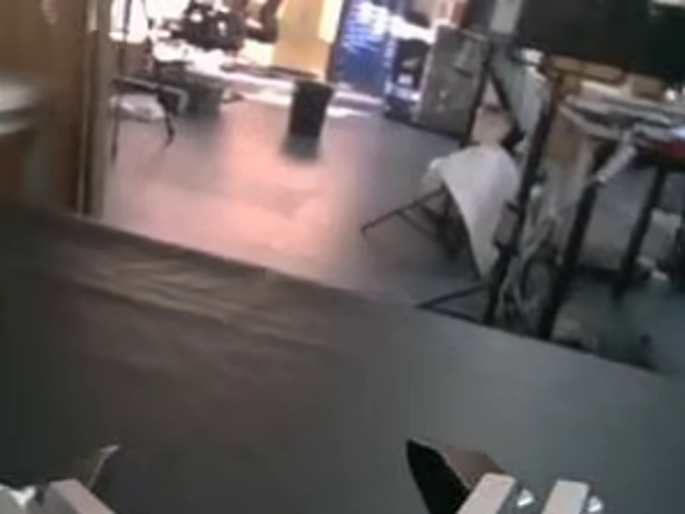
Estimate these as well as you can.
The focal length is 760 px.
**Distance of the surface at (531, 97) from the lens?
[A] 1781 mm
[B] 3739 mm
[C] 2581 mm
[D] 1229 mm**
[B] 3739 mm

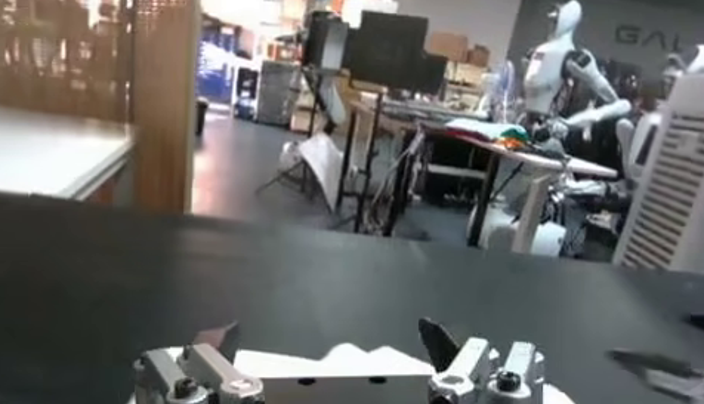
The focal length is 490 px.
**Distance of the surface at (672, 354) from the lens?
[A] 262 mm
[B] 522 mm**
[B] 522 mm

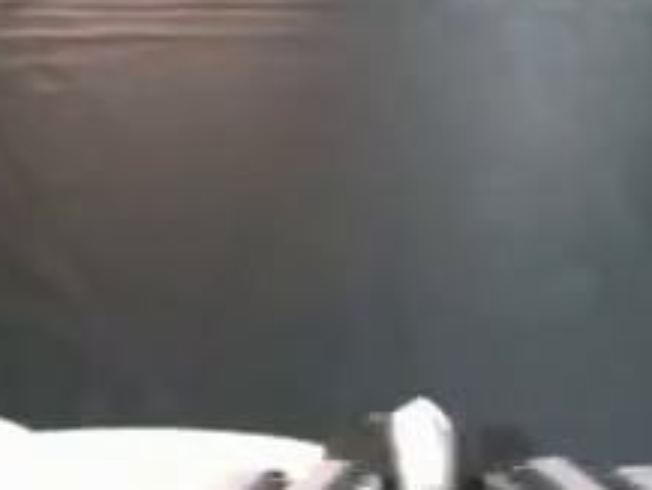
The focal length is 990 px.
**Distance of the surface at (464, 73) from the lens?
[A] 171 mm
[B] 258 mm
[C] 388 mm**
[C] 388 mm

